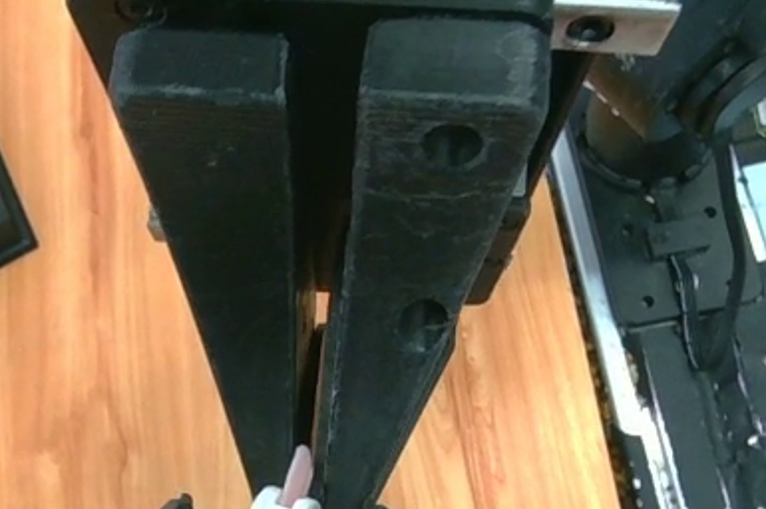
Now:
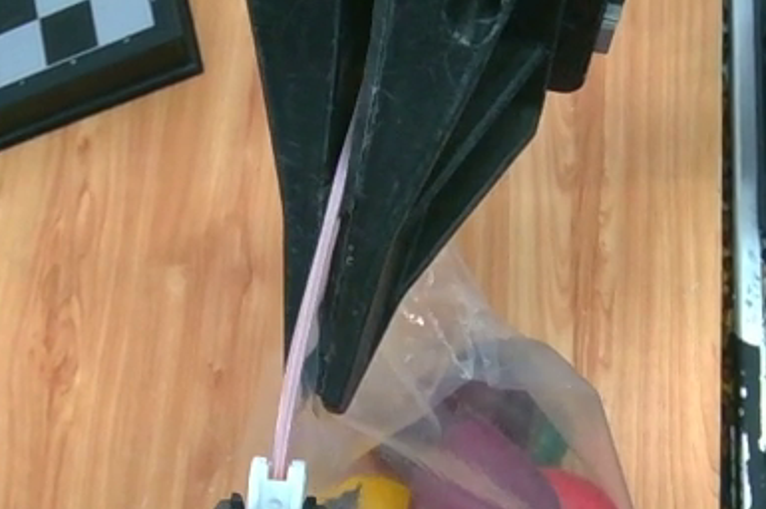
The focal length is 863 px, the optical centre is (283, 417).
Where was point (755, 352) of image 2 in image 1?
[638, 442]
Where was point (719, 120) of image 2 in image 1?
[553, 221]
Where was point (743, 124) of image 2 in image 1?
[576, 222]
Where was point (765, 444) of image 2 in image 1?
out of view
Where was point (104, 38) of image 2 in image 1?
out of view
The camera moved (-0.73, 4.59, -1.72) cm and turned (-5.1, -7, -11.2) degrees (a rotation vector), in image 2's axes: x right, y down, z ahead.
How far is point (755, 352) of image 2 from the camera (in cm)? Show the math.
Match in image 1: (638, 442)
Lens distortion: small
Corrected for the turn = (638, 442) rotated by (5.1, 7, 11.2) degrees = (762, 448)
Shift in y = 448 − 352 = 96 px
Pixels from centre = 448 − 417 = 31 px
Depth = (focal length × move down − pixels from centre × move ahead) ÷ shift = (863 × 4.59 − 31 × (-1.72)) ÷ 96 = (3961.17 − (-53.32)) ÷ 96 = 4014.49 ÷ 96 = 41.8 cm
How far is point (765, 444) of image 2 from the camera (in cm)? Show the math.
Match in image 1: out of view, so can't triangulate
Depth ≈ 40.7 cm
